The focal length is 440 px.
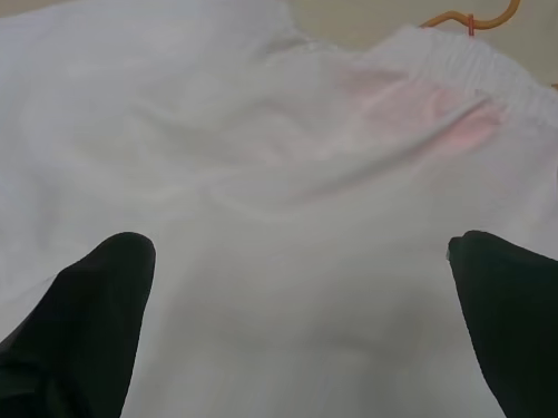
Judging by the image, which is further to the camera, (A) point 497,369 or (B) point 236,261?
(B) point 236,261

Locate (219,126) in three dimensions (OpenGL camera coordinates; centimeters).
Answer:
(-2.8, 3.8, -20.6)

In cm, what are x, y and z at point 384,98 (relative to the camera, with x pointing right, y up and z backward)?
(5.3, 5.6, -22.6)

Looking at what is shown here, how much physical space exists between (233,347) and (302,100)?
0.131 metres

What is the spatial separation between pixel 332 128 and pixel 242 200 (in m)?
0.060

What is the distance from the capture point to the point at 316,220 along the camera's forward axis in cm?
17.0

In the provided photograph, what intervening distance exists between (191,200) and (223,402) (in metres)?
0.081

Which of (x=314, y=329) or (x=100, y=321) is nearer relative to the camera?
(x=100, y=321)

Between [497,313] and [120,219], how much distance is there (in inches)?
5.51

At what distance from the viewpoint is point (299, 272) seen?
15.4 centimetres

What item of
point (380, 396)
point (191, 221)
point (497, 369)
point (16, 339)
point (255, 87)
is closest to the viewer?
point (16, 339)

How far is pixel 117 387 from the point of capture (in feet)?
0.237

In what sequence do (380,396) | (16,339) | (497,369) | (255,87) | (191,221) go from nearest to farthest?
(16,339) < (497,369) < (380,396) < (191,221) < (255,87)

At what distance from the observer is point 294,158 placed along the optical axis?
0.633ft

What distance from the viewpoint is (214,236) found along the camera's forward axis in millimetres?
164

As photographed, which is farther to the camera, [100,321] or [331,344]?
[331,344]

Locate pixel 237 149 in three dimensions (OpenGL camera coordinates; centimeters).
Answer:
(-1.9, 2.6, -19.5)

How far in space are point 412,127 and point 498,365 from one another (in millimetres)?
148

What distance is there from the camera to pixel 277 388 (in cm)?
12.8

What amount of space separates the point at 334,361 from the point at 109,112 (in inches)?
6.39

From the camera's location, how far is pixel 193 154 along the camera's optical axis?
19.4cm

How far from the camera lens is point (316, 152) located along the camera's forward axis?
19.6 cm

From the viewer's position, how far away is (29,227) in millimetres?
171
